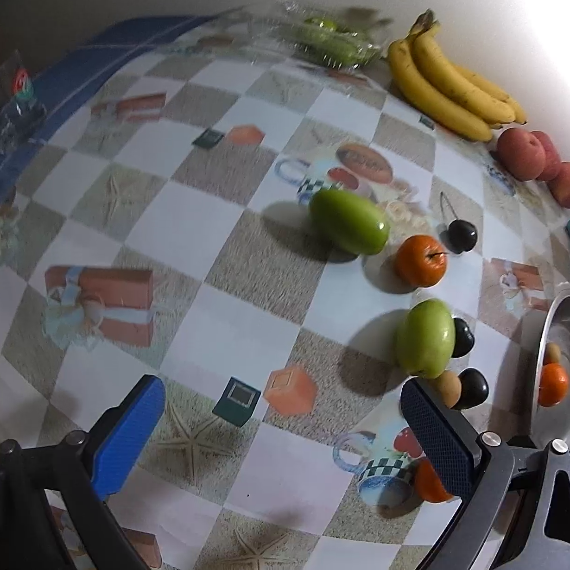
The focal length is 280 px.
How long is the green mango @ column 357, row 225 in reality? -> 5.5 cm
